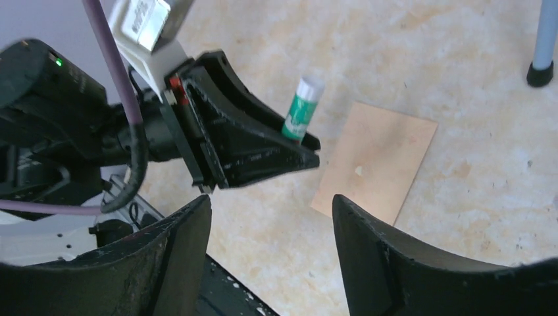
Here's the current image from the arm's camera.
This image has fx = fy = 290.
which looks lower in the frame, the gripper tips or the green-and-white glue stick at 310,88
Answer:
the gripper tips
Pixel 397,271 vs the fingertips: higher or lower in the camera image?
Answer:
lower
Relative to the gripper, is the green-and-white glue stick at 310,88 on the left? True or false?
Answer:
false
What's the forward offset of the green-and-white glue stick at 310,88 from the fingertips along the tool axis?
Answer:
approximately 8.8 cm
